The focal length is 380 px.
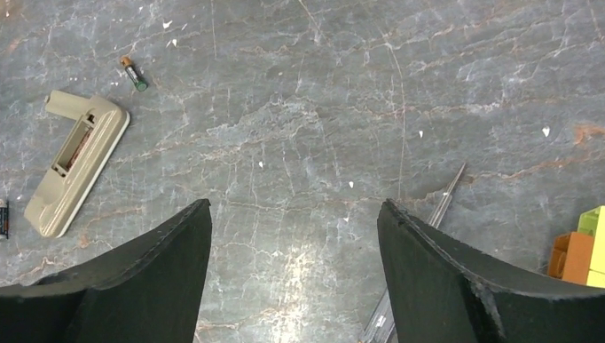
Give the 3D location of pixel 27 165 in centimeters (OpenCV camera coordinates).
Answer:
(-28.1, -0.6, 38.7)

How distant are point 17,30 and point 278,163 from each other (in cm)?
40.4

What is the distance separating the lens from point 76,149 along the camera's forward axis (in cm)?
33.8

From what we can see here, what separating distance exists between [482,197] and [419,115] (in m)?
0.07

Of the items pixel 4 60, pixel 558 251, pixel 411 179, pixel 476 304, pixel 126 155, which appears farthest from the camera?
pixel 4 60

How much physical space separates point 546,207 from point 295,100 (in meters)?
0.18

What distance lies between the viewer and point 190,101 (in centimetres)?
33.2

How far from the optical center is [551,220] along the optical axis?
21.9 centimetres

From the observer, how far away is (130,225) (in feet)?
1.06

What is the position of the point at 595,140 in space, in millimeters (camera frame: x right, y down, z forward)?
(169, -18, 221)

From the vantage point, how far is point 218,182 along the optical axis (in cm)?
30.2

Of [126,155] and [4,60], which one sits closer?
[126,155]

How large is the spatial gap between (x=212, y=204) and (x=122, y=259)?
0.697ft

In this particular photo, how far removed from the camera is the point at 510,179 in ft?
0.76

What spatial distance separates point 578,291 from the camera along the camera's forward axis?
0.07 meters

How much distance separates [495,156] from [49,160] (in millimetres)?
397

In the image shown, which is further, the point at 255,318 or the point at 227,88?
the point at 227,88

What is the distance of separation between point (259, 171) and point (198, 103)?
90 millimetres

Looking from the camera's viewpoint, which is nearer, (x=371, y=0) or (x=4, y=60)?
(x=371, y=0)

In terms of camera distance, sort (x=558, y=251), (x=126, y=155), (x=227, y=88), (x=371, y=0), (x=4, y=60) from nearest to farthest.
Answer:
(x=558, y=251) → (x=371, y=0) → (x=227, y=88) → (x=126, y=155) → (x=4, y=60)

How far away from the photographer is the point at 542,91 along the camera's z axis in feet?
0.78

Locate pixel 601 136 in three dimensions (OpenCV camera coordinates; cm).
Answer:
(17.2, -2.0, 22.0)

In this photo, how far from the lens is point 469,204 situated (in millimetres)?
236
